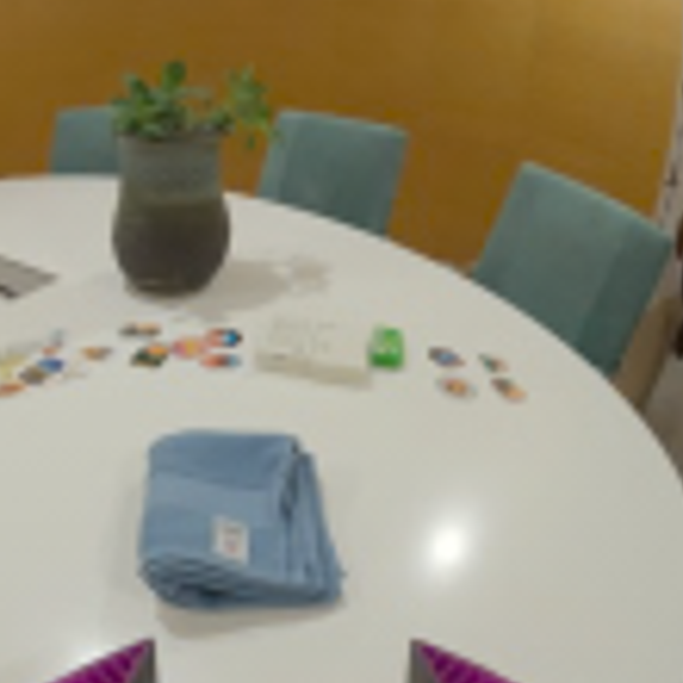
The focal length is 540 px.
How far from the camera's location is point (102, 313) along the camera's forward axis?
82.9 cm

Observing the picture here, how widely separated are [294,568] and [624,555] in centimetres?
37.6

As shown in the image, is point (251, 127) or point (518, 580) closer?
point (518, 580)

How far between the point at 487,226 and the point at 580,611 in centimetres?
259.4

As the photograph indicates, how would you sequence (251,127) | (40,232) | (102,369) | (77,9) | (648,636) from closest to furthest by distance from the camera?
(648,636)
(102,369)
(251,127)
(40,232)
(77,9)

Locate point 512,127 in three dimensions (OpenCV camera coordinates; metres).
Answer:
(0.874, -1.118, 2.520)

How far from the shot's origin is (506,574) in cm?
48.2

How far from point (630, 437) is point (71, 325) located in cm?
87.2

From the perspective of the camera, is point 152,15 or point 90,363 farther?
point 152,15

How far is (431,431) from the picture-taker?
0.665 m

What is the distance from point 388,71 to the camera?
2.713 meters

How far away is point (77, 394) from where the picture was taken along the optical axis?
639 mm

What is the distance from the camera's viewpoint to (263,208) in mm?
1410

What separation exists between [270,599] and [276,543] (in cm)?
5.0

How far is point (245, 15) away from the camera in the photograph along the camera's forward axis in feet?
9.099

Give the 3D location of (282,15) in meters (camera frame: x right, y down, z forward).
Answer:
(-0.277, -1.937, 2.738)

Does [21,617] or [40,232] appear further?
[40,232]

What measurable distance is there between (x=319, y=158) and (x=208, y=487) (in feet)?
4.892

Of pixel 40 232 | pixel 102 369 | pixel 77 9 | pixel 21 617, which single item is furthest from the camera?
pixel 77 9

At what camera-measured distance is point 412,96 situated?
8.931ft

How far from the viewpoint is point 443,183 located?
2.851m

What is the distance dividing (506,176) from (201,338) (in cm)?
231.3

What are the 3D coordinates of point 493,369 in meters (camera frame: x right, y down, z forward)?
(0.236, 0.036, 0.820)
